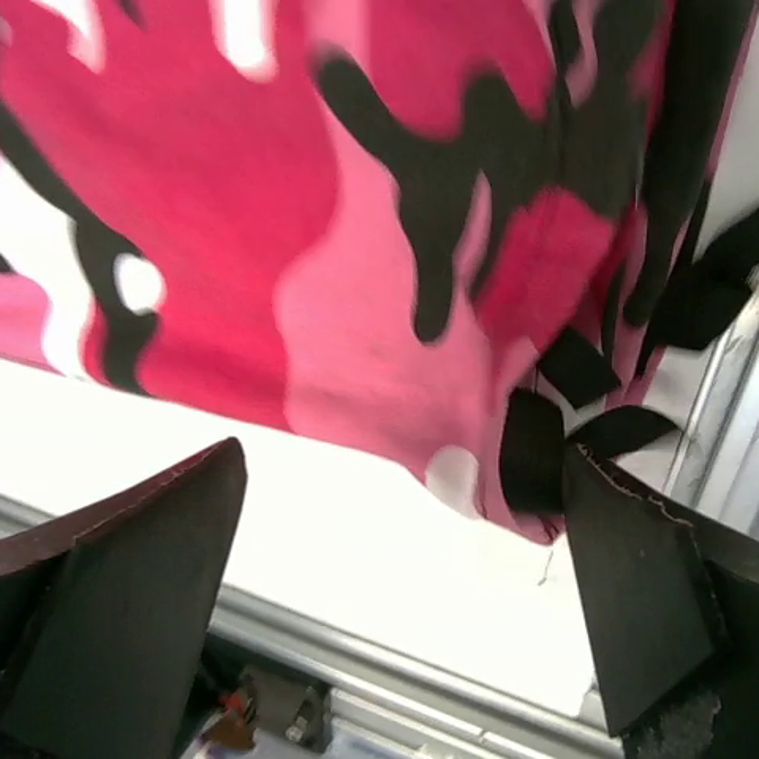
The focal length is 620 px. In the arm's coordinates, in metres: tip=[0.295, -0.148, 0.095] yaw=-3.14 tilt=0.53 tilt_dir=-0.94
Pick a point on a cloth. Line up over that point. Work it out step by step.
Cloth: pixel (323, 220)
Where the gripper would land: (459, 375)
Gap right in the picture ≈ -0.044 m
Gap up in the picture ≈ 0.043 m
Picture right, in the arm's axes = (cos(yaw), sin(yaw)) = (cos(-3.14), sin(-3.14)) = (-1.000, -0.002)
Picture up, in the arm's axes = (-sin(yaw), cos(yaw)) = (0.002, -1.000)
Move = gap right * picture right + gap up * picture up = -0.044 * (-1.000, -0.002) + 0.043 * (0.002, -1.000) = (0.044, -0.043) m
New position = tip + move = (0.295, -0.148) + (0.044, -0.043) = (0.339, -0.191) m
Length of the move = sqrt(0.044^2 + (-0.043)^2) = 0.062 m
Lined up before moving (within 0.02 m)? 0.062 >= 0.02, so no
